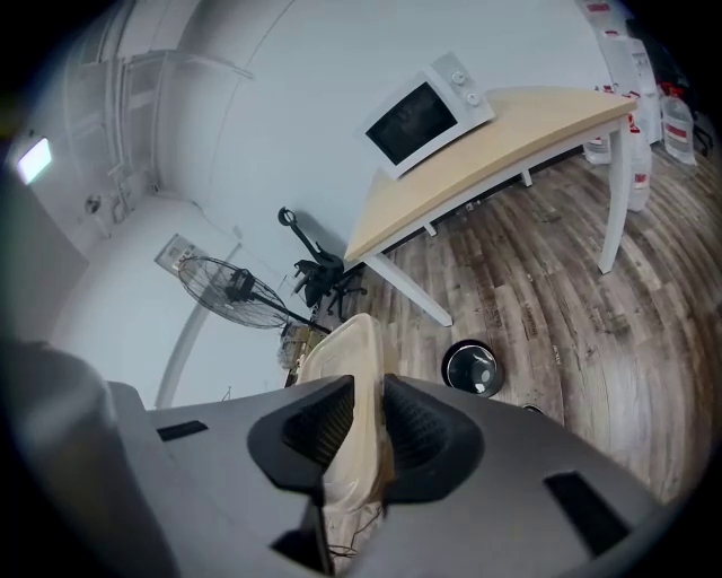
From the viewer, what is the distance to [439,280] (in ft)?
4.334

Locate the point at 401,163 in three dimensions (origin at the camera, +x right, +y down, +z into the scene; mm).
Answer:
(155, -531, 590)

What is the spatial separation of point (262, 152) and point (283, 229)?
96.5 centimetres

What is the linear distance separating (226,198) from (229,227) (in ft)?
1.685

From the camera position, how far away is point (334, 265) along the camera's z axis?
189.7cm

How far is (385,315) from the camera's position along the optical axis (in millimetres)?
1595

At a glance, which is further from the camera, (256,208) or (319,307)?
(319,307)

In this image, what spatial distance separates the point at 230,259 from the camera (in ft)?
7.381

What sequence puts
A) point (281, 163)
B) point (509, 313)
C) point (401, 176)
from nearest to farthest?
point (401, 176) → point (509, 313) → point (281, 163)

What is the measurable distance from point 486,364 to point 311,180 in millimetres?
2074

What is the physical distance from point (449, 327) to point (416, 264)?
2.505 feet

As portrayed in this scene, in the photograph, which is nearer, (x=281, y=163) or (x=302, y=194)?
(x=281, y=163)

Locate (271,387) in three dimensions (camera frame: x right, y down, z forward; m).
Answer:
(-1.346, 1.367, 2.209)

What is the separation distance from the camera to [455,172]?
378mm

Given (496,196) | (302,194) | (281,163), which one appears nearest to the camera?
(496,196)

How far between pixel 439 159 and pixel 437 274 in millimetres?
992

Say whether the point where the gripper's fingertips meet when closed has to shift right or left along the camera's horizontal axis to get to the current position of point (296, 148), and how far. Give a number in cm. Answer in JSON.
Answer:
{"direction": "left", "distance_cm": 61.4}

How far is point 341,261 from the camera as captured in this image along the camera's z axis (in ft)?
6.564

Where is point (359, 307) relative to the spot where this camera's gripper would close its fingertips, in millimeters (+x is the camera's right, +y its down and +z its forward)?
(-31, 94, 1907)

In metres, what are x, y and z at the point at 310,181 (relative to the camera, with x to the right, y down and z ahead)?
(-0.529, -1.166, 1.547)

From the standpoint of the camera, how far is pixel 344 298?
2.438 metres

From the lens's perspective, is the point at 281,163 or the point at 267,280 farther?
the point at 267,280

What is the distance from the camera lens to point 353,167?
139.4 cm

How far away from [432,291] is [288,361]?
2.016m

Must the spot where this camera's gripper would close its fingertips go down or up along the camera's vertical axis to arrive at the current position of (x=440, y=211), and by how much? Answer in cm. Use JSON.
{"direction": "up", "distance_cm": 29.1}

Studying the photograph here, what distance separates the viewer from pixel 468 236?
4.242 ft

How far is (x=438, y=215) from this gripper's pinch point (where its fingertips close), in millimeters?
504
